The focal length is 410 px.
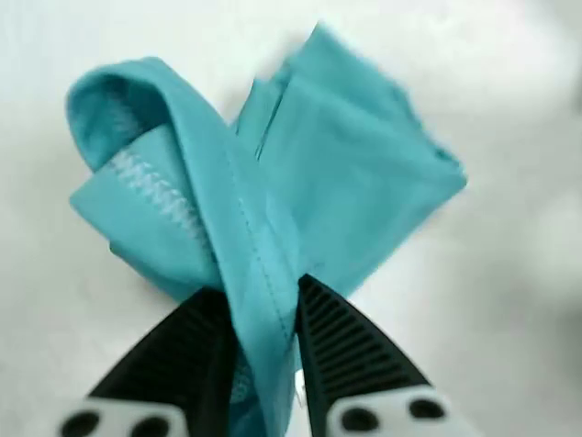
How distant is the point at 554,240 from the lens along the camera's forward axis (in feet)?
0.765

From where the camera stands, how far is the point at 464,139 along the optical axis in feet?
0.745

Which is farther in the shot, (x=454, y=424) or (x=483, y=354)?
(x=483, y=354)

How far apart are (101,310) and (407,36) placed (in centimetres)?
23.9

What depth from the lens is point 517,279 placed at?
0.239 meters

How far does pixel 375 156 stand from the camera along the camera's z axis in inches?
8.36

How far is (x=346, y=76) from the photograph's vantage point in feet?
0.707

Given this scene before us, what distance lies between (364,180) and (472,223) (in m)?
0.070

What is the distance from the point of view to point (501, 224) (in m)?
0.234

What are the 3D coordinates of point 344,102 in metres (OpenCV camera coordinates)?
(0.028, -0.060, 0.214)

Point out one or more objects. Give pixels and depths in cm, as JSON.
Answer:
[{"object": "teal shirt", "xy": [345, 183], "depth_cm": 21.7}, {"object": "table", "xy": [511, 347], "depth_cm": 24.5}]

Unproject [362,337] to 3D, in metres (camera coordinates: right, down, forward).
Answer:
(0.017, 0.028, 0.097)

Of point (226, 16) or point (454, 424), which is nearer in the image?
point (454, 424)

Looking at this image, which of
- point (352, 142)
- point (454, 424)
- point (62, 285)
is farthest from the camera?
point (62, 285)

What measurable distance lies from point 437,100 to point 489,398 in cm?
17.9

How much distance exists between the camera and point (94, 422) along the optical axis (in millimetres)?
72

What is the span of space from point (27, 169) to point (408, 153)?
0.720 feet

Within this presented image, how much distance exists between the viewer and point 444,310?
0.245 m
